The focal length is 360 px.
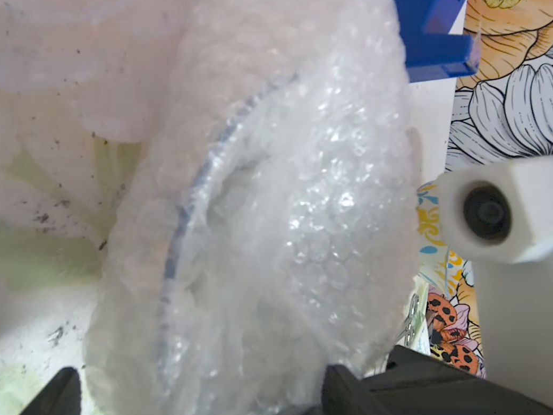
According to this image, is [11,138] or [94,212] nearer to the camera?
[11,138]

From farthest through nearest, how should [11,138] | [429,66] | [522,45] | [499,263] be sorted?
1. [522,45]
2. [429,66]
3. [499,263]
4. [11,138]

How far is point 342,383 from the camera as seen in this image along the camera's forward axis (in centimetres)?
9.2

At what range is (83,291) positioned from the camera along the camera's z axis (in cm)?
10.6

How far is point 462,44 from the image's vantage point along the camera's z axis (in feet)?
0.705

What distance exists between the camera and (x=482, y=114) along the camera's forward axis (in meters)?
0.610

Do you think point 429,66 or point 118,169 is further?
point 429,66

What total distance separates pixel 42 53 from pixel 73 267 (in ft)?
0.193

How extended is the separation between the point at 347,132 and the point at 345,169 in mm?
12

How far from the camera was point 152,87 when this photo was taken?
0.114 metres

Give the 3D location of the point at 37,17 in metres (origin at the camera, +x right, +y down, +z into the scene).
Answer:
(-0.062, -0.047, 0.081)

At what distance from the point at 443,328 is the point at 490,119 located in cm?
32.8

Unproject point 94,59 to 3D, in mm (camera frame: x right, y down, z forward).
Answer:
(-54, -41, 96)

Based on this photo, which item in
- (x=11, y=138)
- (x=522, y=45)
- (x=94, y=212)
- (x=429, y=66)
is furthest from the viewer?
(x=522, y=45)

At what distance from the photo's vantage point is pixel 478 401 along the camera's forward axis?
12.1cm

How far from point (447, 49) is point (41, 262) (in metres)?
0.226

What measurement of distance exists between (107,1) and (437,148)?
492mm

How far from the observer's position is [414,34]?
0.725 feet

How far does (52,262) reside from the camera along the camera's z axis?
96 millimetres

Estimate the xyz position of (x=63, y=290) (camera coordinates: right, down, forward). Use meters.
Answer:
(-0.065, 0.024, 0.100)

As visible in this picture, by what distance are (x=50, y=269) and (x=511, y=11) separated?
67.4 centimetres

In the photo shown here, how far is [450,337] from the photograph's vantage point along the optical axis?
0.681 m
